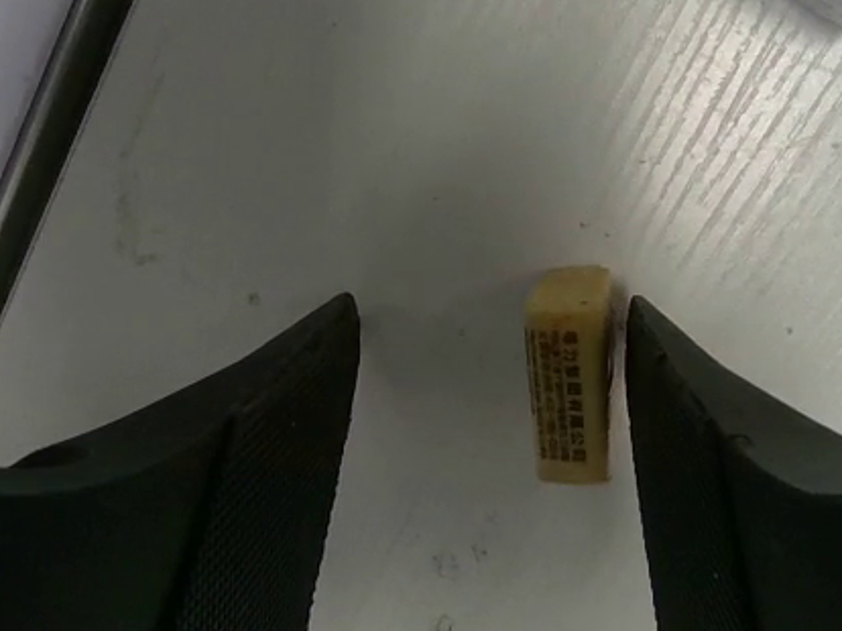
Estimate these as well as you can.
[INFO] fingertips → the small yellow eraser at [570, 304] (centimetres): 2.3
